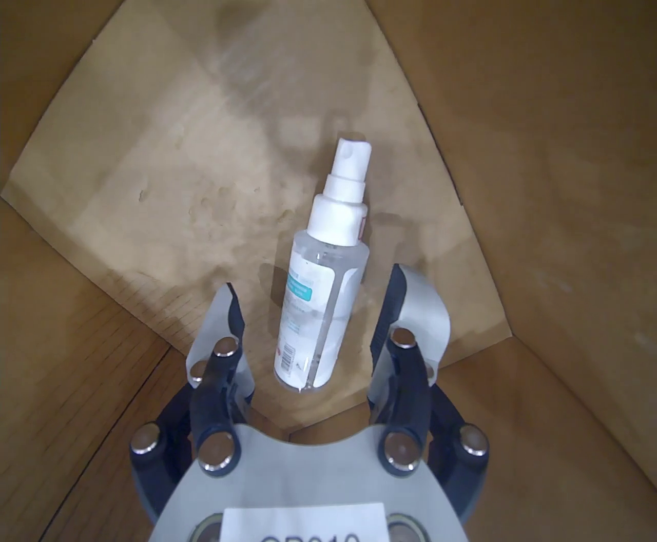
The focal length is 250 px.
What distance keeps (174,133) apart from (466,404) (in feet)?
0.805

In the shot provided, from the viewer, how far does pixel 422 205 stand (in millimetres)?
137

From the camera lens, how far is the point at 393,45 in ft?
0.329

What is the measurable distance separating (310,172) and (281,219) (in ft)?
0.102

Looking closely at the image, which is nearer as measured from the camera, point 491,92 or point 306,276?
point 491,92

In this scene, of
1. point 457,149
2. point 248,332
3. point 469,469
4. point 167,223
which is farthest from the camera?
point 248,332

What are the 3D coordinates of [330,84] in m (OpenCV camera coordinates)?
(0.005, -0.088, 0.110)

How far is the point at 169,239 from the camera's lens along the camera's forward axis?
0.146 meters

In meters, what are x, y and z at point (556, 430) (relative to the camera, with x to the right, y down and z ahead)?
(0.131, 0.087, 0.128)

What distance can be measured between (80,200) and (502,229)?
0.223 meters

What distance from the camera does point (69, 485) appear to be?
0.102 meters

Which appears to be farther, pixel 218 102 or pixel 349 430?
pixel 349 430

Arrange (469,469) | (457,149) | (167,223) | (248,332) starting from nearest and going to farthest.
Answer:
(469,469) → (457,149) → (167,223) → (248,332)

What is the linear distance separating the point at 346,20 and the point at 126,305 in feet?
0.680

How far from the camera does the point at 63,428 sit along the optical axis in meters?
0.111

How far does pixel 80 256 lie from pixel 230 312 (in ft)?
0.411

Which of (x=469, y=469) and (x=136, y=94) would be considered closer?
(x=469, y=469)

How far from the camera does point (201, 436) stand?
2.38 inches

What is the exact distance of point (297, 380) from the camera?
0.143m

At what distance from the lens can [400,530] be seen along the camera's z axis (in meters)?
0.045

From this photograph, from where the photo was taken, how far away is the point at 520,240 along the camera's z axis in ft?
0.329

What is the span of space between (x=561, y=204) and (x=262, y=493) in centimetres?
10.8

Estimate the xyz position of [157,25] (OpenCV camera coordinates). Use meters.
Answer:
(-0.072, -0.110, 0.098)
